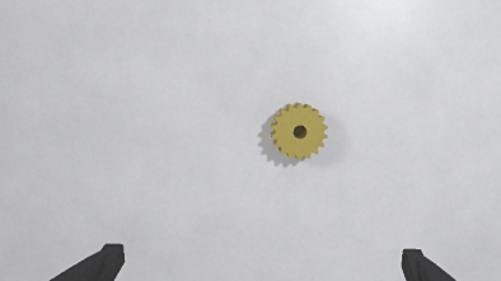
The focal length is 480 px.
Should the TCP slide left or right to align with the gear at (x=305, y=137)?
Right
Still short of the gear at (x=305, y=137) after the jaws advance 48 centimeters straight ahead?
Nope
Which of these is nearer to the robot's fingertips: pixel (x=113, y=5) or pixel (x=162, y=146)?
Pixel (x=162, y=146)
